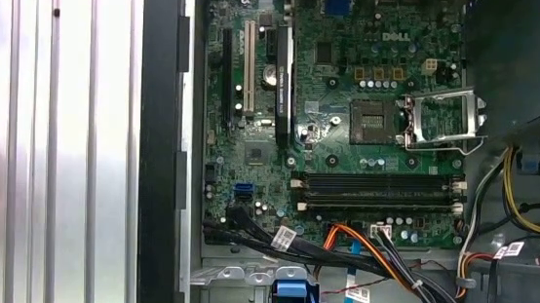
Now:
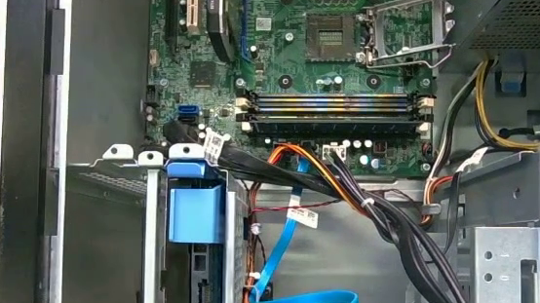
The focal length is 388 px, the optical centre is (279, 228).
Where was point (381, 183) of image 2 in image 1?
[417, 252]
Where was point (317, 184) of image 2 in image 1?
[371, 267]
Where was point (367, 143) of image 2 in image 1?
[408, 220]
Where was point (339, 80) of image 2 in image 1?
[382, 162]
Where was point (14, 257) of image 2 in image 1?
out of view
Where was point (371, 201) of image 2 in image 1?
[420, 282]
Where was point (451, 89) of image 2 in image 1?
[479, 168]
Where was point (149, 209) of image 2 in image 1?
out of view
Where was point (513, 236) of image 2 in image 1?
out of view
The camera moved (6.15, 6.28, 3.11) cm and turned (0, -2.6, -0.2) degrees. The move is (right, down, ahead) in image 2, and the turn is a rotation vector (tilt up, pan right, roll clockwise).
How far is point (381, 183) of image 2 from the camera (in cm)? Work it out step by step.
Match in image 1: (417, 252)
Lens distortion: small
Without the rotation = (417, 252) rotated by (0, 2.6, 0.2) degrees = (437, 253)
Disparity in y = 253 - 183 = 70 px
Pixels from centre = 253 - 228 = 25 px
Depth = (focal length × move down - pixels from centre × move ahead) / disparity = (388 × 6.28 - 25 × 3.11) / 70 = (2436.64 - 77.75) / 70 = 2358.89 / 70 = 33.7 cm
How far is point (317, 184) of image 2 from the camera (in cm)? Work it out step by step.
Match in image 1: (371, 267)
Lens distortion: small
Without the rotation = (371, 267) rotated by (0, 2.6, 0.2) degrees = (390, 268)
Disparity in y = 268 - 184 = 84 px
Pixels from centre = 268 - 228 = 40 px
Depth = (focal length × move down - pixels from centre × move ahead) / disparity = (388 × 6.28 - 40 × 3.11) / 84 = (2436.64 - 124.4) / 84 = 2312.24 / 84 = 27.5 cm
